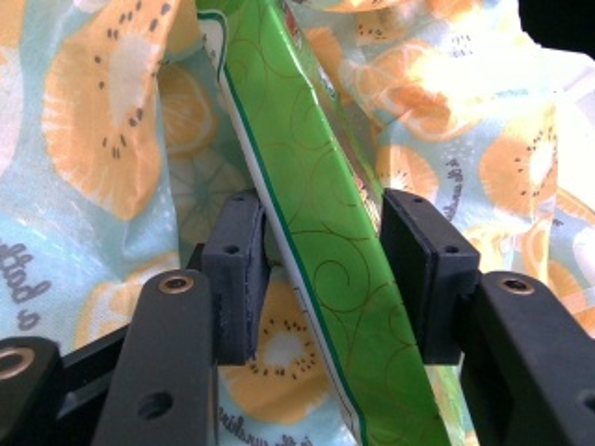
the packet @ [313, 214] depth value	9.3 cm
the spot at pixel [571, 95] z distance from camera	43.0 cm
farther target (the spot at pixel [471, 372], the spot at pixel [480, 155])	the spot at pixel [480, 155]
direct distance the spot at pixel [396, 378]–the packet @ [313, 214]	4.0 cm
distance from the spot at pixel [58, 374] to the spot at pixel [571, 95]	52.0 cm
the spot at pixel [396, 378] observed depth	8.5 cm
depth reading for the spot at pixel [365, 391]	8.7 cm
